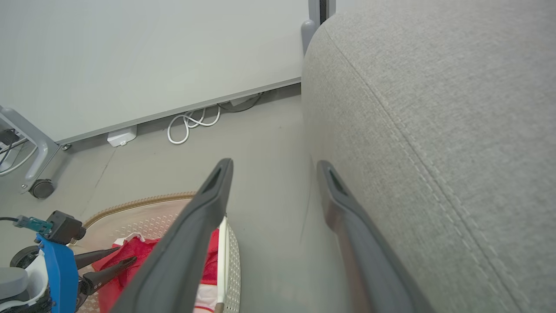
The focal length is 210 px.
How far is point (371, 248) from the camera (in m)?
0.063
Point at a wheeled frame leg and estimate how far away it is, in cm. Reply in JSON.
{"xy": [41, 187], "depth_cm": 64.7}
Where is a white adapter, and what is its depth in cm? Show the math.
Position in the image: (121, 135)
Endpoints: (107, 141), (136, 133)
Span in pixels = sqrt((136 - 107)**2 + (141 - 133)**2) = 30 px
True span ~ 10.2 cm
Distance = focal length * true span / span in pixels = 210 * 10.2 / 30 = 71.4 cm
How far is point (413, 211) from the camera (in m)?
0.129
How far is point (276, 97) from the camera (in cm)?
79.0
